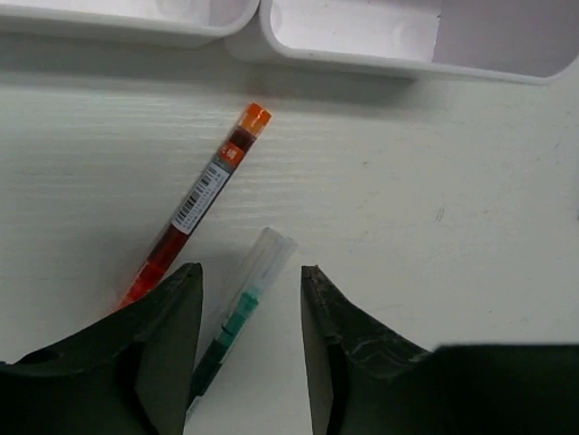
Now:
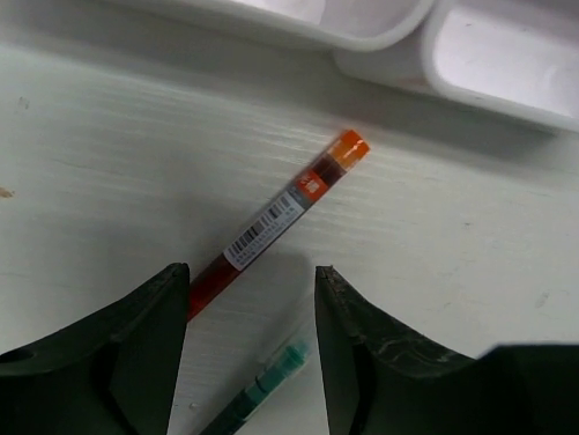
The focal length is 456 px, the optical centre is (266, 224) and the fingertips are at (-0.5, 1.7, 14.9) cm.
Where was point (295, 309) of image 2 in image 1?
[242, 260]
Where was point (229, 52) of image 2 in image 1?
[141, 58]
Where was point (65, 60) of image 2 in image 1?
[7, 88]
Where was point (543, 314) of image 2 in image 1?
[443, 225]
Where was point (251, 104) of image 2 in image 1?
[169, 97]
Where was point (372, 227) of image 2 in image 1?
[289, 179]
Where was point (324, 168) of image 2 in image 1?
[238, 137]
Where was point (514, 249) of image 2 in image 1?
[408, 176]
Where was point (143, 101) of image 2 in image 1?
[79, 110]
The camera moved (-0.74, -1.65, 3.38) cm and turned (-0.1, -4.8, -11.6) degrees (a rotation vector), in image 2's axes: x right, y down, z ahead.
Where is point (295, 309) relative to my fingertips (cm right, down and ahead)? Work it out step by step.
In image 1: (242, 260)
Lens distortion: small
Corrected for the turn = (242, 260) rotated by (0.1, 4.8, 11.6) degrees = (273, 257)
Disparity in y = 257 - 309 = -52 px
Pixels from centre = 257 - 224 = 33 px
Depth = (focal length × move down - pixels from centre × move ahead) / disparity = (456 × (-1.65) - 33 × 3.38) / (-52) = (-752.4 - 111.54) / (-52) = -863.94 / (-52) = 16.6 cm
Right of the camera = (x - centre x) × depth / focal length = (295 - 266) × 16.6 / 456 = 1.1 cm
Down from the camera = (y - centre y) × depth / focal length = (309 - 224) × 16.6 / 456 = 3.1 cm
From the fingertips = (right, down, depth) - fingertips = (1.1, 3.1, 16.6) - (-0.5, 1.7, 14.9) = (1.6, 1.4, 1.7) cm
Between the fingers? no
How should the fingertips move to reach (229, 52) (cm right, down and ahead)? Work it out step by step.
In image 1: (141, 58)
Lens distortion: small
Corrected for the turn = (141, 58) rotated by (0.1, 4.8, 11.6) degrees = (216, 42)
Disparity in x = 216 - 229 = -13 px
Pixels from centre = 216 - 266 = -50 px
Depth = (focal length × move right - pixels from centre × move ahead) / disparity = (456 × (-0.74) - (-50) × 3.38) / (-13) = (-337.44 - (-169)) / (-13) = -168.44 / (-13) = 13.0 cm
Right of the camera = (x - centre x) × depth / focal length = (229 - 266) × 13.0 / 456 = -1.1 cm
Down from the camera = (y - centre y) × depth / focal length = (52 - 224) × 13.0 / 456 = -4.9 cm
From the fingertips = (right, down, depth) - fingertips = (-1.1, -4.9, 13.0) - (-0.5, 1.7, 14.9) = (-0.6, -6.6, -1.9) cm
Between the fingers? no
